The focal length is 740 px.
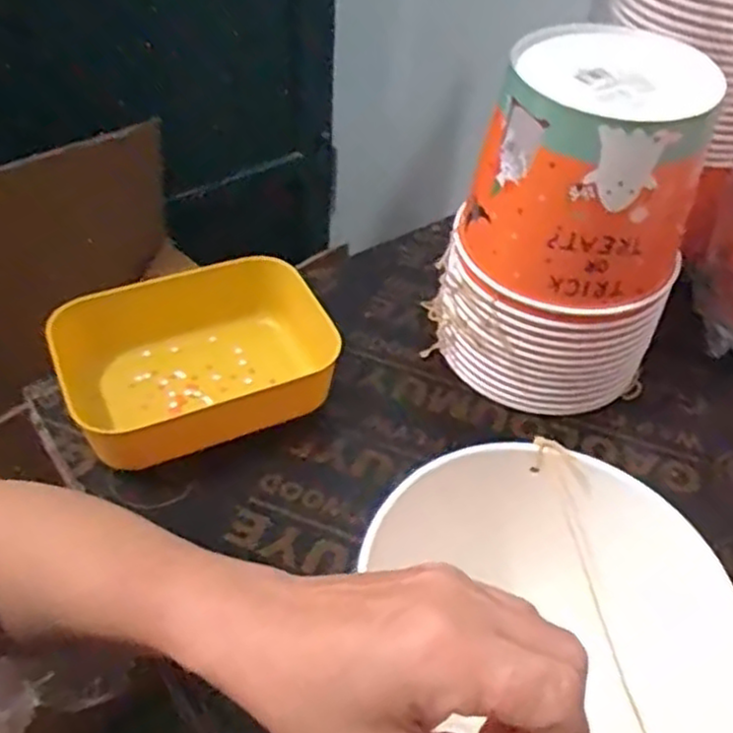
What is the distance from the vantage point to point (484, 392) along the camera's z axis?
0.58m

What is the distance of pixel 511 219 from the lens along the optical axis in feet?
1.59

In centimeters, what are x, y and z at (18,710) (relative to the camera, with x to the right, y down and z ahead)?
(-32.7, 32.3, 69.0)

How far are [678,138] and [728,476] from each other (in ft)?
0.84

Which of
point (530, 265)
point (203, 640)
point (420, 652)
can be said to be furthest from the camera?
point (530, 265)

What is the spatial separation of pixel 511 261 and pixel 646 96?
0.13 metres

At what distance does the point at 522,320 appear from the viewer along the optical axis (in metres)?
0.52

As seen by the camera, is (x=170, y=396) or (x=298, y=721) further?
(x=170, y=396)

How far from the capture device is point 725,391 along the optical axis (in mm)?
607

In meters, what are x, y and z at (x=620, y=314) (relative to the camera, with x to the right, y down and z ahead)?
(0.176, -0.036, 0.510)

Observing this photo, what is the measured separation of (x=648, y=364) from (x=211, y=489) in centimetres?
36.9

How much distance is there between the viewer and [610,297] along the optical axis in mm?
495

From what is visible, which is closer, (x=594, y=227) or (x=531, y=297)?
(x=594, y=227)

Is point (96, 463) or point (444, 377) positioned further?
point (444, 377)

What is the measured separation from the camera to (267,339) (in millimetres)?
597

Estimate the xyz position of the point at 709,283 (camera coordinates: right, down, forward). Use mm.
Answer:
(297, -72, 637)

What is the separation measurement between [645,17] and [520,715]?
1.767 feet

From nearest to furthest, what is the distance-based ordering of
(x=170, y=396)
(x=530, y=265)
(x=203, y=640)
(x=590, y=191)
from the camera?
1. (x=203, y=640)
2. (x=590, y=191)
3. (x=530, y=265)
4. (x=170, y=396)

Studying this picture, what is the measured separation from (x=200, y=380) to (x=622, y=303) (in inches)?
12.57

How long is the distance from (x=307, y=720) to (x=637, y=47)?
0.45m

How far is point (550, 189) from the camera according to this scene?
0.46 meters

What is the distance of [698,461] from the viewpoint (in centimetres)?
54.9

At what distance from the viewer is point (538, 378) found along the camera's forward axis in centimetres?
55.3
